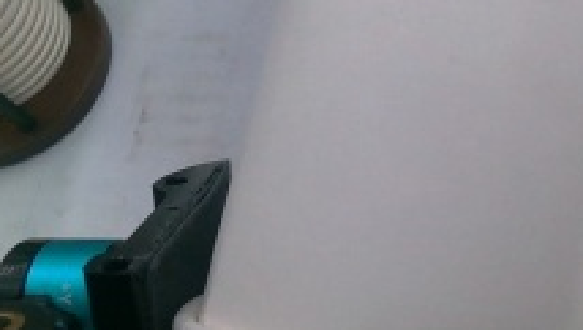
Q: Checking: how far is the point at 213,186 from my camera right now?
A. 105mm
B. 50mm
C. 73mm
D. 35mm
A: A
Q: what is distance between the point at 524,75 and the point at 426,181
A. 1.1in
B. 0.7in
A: B
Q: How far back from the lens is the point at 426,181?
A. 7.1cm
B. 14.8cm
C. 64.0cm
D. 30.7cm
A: A
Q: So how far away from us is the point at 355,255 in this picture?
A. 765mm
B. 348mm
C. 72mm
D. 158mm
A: C
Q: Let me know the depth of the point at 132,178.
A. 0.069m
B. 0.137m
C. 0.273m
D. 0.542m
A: C
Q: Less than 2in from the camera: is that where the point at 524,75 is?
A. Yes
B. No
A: B
